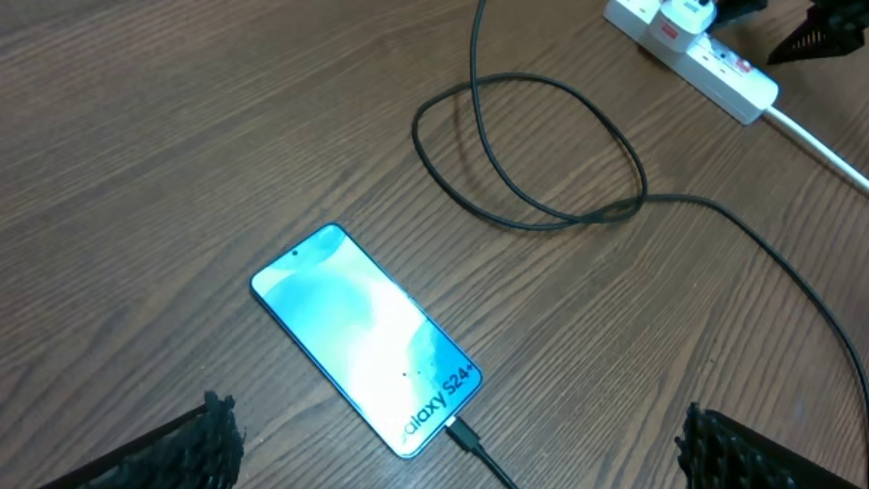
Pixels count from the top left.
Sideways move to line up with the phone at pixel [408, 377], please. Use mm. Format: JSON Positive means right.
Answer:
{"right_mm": -37}
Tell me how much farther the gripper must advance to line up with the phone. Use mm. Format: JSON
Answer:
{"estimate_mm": 170}
